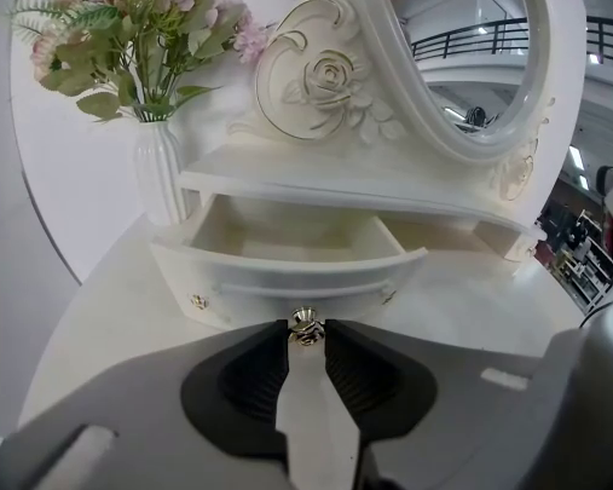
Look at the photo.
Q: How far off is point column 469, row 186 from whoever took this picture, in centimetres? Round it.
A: Approximately 29 cm.
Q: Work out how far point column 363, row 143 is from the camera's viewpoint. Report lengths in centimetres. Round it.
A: 23 cm or so.
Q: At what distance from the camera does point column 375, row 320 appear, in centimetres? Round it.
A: Point column 375, row 320 sits about 15 cm away.
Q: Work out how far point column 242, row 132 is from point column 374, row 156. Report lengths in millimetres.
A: The distance is about 186 mm.
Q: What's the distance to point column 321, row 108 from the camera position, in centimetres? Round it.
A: 19 cm.
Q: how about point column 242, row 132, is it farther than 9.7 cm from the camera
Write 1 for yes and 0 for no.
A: 1
